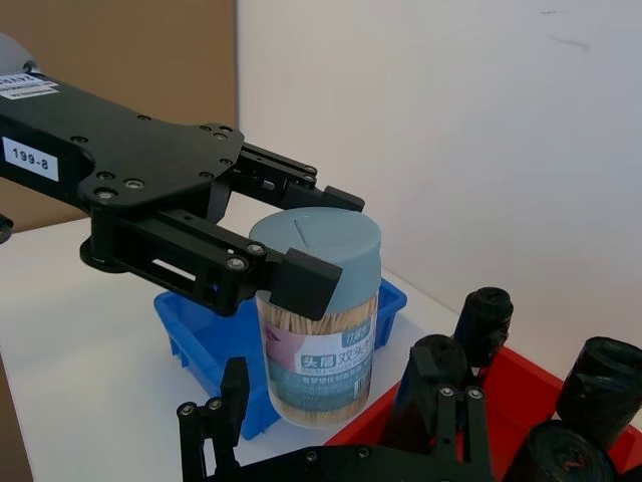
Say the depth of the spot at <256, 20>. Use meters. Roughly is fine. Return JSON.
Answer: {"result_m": 0.70}
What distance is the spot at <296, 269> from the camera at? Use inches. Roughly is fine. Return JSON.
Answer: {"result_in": 5}
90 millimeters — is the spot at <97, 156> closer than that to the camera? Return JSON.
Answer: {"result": false}
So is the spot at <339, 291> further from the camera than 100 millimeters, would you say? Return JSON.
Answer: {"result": true}
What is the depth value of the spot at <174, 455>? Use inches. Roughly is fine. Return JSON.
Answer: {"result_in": 14}
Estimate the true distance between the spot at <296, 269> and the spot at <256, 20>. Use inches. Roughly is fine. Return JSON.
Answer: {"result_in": 28}
